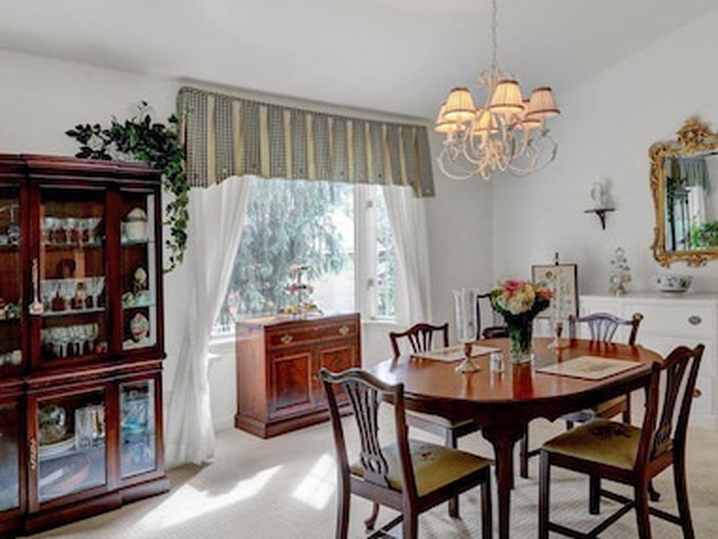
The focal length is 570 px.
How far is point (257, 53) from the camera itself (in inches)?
150

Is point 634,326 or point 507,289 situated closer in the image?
point 507,289

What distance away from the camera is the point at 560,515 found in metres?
2.83

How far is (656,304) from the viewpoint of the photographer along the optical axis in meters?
4.25

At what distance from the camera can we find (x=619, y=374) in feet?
7.93

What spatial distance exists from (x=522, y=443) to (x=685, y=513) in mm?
1100

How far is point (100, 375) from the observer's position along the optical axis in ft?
10.6

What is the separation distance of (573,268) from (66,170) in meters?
4.14

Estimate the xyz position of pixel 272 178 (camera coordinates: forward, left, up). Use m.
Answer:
(4.41, 0.65, 0.70)

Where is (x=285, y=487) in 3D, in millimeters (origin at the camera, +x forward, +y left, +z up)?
(3385, 416, -1266)

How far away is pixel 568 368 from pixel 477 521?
92cm

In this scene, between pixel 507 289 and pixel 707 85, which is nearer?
pixel 507 289

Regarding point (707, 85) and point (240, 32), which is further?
point (707, 85)

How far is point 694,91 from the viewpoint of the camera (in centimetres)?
450

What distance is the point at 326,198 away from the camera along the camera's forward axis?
16.6 ft

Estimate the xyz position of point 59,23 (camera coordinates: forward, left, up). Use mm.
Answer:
(3151, 1574, 1306)

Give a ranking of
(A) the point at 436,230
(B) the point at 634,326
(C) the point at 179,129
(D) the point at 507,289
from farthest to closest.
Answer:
(A) the point at 436,230 > (C) the point at 179,129 > (B) the point at 634,326 > (D) the point at 507,289

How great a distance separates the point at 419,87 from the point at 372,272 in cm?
171

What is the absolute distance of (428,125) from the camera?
215 inches

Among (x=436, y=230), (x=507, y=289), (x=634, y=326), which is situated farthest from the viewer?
(x=436, y=230)

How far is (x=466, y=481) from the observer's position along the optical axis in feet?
7.47

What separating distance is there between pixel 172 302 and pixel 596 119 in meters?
4.03

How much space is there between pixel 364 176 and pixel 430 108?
96 centimetres
